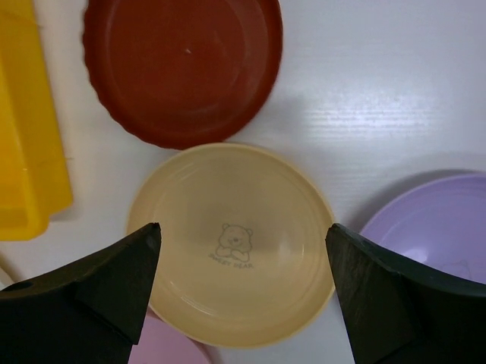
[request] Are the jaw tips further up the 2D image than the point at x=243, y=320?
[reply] Yes
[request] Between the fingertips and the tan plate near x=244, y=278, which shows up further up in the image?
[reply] The fingertips
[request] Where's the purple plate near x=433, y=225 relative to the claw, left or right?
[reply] Right
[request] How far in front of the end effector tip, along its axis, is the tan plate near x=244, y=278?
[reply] 0.043 meters
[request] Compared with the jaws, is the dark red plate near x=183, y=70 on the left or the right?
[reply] Left
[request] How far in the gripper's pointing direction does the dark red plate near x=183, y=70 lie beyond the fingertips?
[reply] 0.169 meters
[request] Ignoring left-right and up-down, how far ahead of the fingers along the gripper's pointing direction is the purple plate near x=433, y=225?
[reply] 0.061 meters
